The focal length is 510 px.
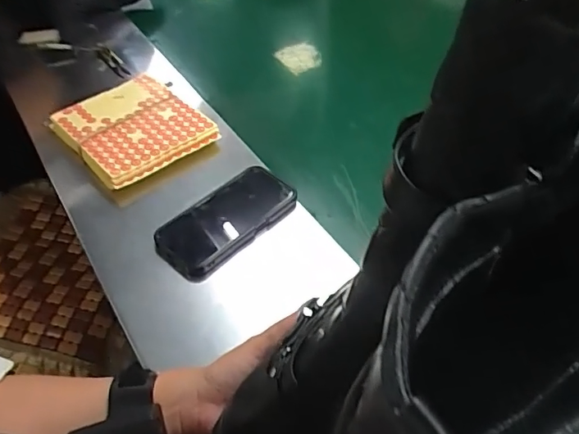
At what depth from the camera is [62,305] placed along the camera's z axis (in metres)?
0.815

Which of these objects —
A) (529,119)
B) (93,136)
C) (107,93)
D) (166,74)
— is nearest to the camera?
(529,119)

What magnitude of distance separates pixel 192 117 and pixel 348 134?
0.258m

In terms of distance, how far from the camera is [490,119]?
6.31 inches

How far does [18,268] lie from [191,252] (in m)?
0.482

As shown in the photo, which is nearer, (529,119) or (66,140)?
(529,119)

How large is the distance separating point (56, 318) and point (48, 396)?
423mm

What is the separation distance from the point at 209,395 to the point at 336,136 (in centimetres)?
52.1

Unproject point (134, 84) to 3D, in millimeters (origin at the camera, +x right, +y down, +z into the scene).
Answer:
(-220, -188, 724)

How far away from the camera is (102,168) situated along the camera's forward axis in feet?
2.043

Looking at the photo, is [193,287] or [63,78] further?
[63,78]

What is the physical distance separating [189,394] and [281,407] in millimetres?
123

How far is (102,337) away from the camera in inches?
31.45

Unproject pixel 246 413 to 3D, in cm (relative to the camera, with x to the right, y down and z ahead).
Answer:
(-2.9, 13.2, 34.2)

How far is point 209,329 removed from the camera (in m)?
0.790

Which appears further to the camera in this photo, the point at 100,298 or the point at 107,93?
the point at 100,298

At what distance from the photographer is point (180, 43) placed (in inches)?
43.68

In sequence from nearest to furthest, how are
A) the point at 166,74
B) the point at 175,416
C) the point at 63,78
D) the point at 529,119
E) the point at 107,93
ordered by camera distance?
the point at 529,119, the point at 175,416, the point at 107,93, the point at 166,74, the point at 63,78

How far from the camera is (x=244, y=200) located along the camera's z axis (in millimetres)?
605

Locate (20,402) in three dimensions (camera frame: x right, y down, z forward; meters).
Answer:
(-0.213, 0.147, 0.405)

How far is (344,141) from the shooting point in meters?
0.822

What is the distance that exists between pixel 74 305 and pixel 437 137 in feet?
2.544

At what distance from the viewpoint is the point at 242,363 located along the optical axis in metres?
0.410
